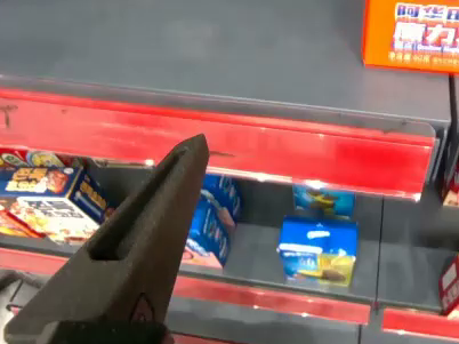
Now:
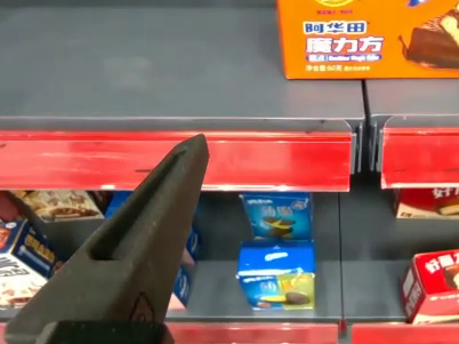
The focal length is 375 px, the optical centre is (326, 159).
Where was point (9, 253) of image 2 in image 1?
[66, 197]
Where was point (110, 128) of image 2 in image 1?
[170, 103]
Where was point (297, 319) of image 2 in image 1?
[330, 294]
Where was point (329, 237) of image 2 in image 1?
[371, 216]
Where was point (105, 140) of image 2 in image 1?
[165, 116]
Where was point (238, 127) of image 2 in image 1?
[306, 117]
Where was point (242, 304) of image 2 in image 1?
[278, 272]
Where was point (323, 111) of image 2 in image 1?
[404, 108]
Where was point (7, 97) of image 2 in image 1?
[69, 58]
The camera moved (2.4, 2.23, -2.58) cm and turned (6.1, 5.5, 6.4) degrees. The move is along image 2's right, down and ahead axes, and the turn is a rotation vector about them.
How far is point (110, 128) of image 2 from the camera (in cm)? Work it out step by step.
Match in image 1: (170, 103)
Lens distortion: small
Without the rotation = (170, 103) rotated by (-6.1, -5.5, -6.4) degrees = (124, 162)
Shift in y = 162 - 128 = 34 px
Pixels from centre = 162 - 159 = 3 px
Depth = (focal length * move down - pixels from centre * move ahead) / shift = (375 * 2.23 - 3 * (-2.58)) / 34 = (836.25 - (-7.74)) / 34 = 843.99 / 34 = 24.8 cm
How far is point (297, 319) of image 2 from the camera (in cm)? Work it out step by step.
Match in image 1: (330, 294)
Lens distortion: small
Without the rotation = (330, 294) rotated by (-6.1, -5.5, -6.4) degrees = (311, 342)
Shift in y = 342 - 319 = 23 px
Pixels from centre = 342 - 159 = 183 px
Depth = (focal length * move down - pixels from centre * move ahead) / shift = (375 * 2.23 - 183 * (-2.58)) / 23 = (836.25 - (-472.14)) / 23 = 1308.39 / 23 = 56.9 cm
